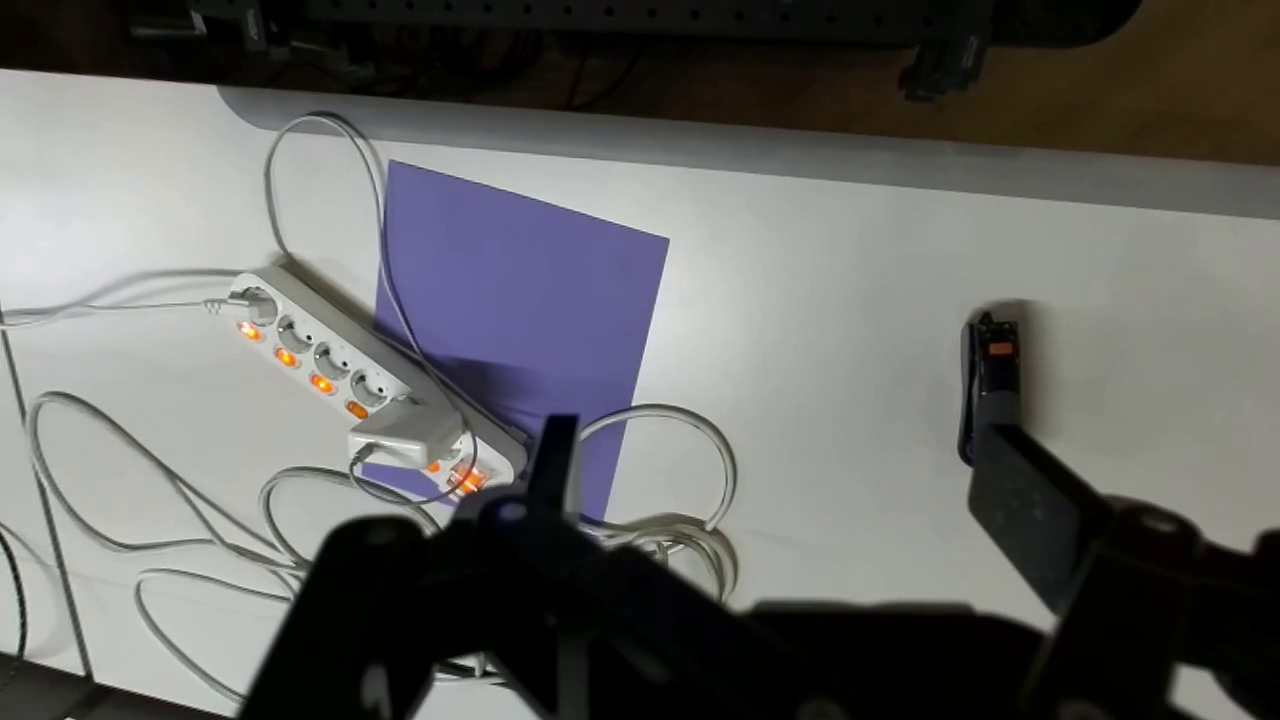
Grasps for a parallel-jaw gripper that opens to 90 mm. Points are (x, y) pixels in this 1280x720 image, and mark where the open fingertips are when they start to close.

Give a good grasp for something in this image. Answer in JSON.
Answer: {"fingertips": [[955, 367], [1027, 367]]}

